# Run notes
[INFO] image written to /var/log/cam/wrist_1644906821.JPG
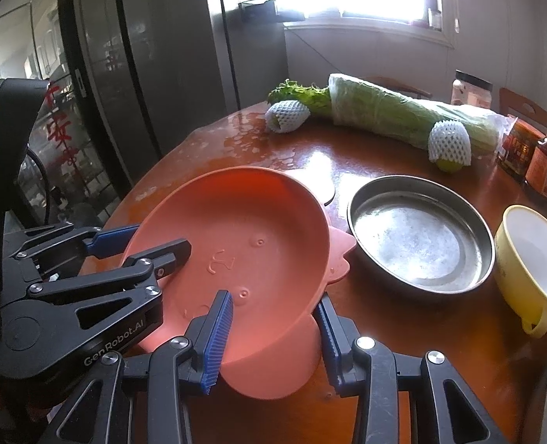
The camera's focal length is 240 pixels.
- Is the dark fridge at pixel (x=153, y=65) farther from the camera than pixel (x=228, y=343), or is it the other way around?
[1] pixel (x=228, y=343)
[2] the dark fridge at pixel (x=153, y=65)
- 2
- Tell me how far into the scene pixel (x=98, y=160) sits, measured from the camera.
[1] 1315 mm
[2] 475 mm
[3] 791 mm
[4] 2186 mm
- 1
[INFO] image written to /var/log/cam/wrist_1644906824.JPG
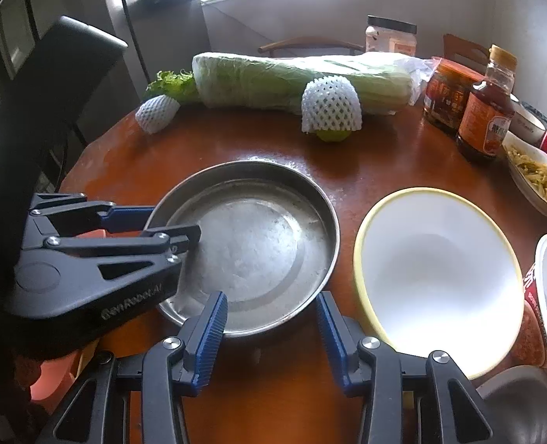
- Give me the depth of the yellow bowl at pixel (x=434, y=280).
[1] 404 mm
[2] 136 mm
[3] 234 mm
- 2
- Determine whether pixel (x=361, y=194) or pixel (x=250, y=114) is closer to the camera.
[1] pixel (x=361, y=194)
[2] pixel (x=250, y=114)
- 1
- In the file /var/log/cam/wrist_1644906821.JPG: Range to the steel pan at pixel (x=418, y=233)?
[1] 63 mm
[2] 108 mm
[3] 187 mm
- 3
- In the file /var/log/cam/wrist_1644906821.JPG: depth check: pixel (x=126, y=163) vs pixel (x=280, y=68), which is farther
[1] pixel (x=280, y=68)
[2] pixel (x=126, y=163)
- 2
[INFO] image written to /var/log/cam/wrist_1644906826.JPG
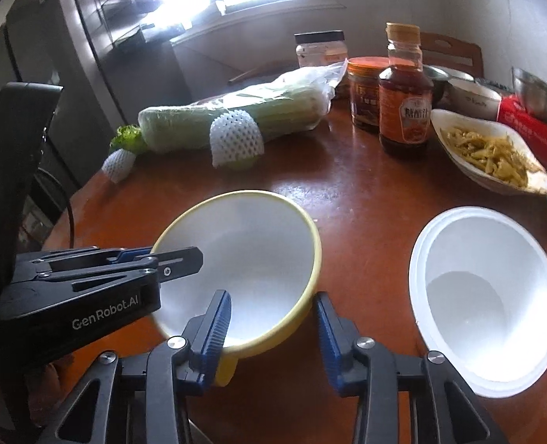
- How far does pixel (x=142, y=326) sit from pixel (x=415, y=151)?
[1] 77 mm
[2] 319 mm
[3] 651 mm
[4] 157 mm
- 2
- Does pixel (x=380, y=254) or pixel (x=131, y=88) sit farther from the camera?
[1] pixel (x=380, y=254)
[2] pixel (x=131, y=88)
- 2
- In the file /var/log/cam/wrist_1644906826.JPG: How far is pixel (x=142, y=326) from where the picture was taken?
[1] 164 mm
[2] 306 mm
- 1
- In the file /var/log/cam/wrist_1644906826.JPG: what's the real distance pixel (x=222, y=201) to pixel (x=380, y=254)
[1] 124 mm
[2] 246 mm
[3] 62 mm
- 1
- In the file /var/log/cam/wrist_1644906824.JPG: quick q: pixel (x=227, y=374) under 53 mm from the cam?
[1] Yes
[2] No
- 2
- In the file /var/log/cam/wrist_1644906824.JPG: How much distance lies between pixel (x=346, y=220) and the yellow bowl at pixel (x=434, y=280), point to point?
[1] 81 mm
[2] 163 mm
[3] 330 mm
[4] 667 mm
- 1
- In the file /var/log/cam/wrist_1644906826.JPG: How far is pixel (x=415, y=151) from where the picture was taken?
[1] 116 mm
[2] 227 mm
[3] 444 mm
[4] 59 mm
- 2
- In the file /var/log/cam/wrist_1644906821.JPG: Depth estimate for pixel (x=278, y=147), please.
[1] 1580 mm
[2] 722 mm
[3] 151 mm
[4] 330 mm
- 4
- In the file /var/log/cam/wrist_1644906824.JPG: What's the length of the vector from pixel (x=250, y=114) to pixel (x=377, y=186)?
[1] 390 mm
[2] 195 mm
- 2
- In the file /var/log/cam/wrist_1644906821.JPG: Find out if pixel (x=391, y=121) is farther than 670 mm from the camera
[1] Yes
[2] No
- 2
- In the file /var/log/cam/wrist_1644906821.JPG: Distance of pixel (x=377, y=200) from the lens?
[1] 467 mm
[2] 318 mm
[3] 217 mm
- 3
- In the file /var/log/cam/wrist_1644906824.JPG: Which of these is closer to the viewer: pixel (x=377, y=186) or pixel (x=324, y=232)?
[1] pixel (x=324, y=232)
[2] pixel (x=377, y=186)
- 1
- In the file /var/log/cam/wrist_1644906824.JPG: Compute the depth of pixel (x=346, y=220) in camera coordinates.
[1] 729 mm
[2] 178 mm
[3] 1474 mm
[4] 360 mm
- 2
